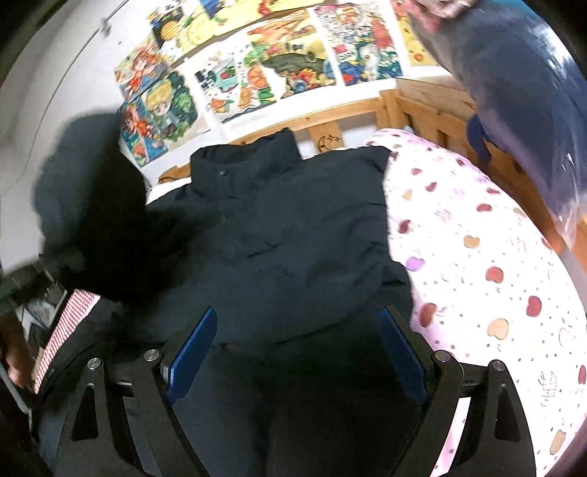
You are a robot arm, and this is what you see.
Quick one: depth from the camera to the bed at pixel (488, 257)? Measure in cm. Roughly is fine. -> 15 centimeters
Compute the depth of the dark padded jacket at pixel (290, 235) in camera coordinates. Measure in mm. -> 252 millimeters
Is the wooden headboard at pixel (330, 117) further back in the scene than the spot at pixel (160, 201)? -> yes
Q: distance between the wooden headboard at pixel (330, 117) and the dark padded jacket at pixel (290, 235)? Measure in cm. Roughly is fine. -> 71 centimeters
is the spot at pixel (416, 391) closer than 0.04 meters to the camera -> no
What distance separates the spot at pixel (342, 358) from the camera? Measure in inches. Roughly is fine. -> 6 inches
